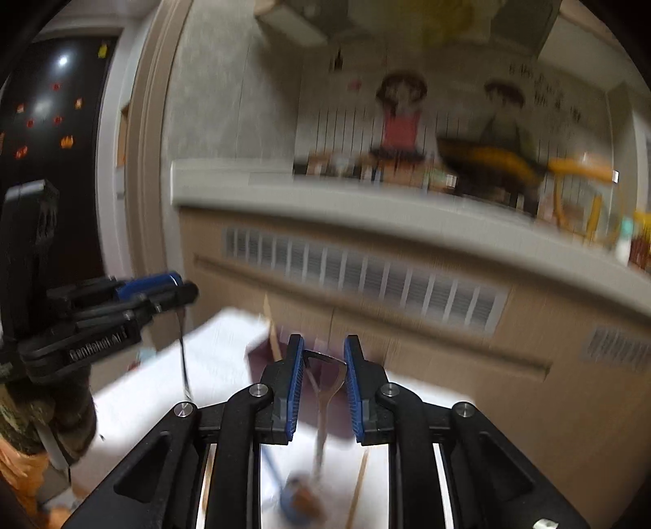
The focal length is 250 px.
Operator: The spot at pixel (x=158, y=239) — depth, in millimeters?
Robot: Approx. 574 mm.
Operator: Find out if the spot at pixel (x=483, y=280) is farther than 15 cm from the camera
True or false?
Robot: True.
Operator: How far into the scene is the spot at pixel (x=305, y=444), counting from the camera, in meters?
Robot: Approx. 0.301 m.
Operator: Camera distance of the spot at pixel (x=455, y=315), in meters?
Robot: Approx. 0.355 m.
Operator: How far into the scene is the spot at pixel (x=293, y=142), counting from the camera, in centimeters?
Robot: Approx. 98.0 cm.
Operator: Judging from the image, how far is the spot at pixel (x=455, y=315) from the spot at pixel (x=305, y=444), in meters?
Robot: Approx. 0.300 m.
